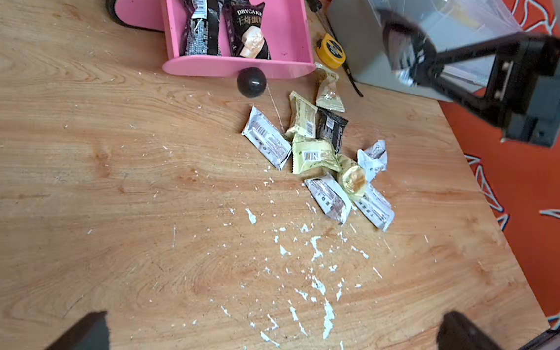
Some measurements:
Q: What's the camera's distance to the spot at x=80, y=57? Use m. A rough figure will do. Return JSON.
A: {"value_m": 0.33}
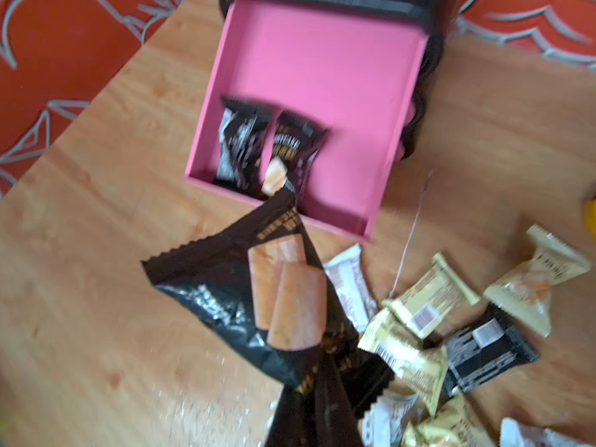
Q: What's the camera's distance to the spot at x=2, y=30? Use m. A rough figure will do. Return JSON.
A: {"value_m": 0.42}
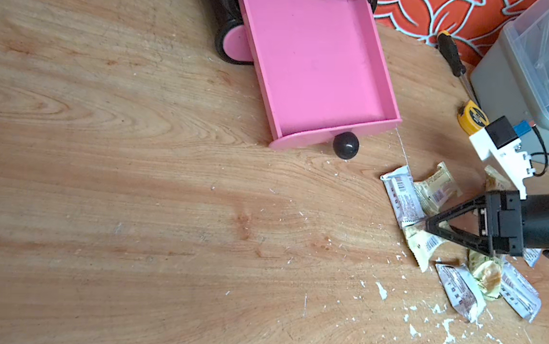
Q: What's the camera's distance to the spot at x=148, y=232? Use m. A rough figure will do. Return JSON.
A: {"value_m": 0.30}
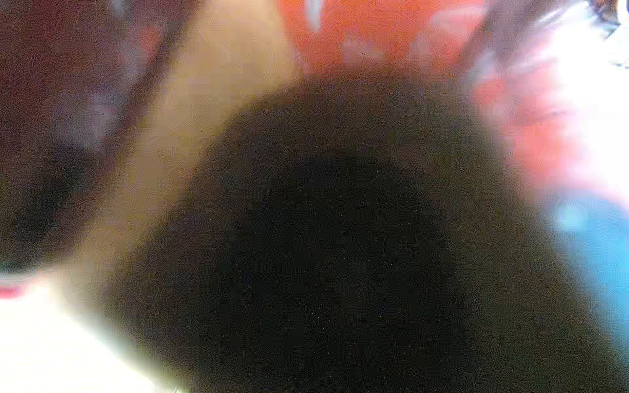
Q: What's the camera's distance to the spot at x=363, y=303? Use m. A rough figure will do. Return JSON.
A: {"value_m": 0.10}
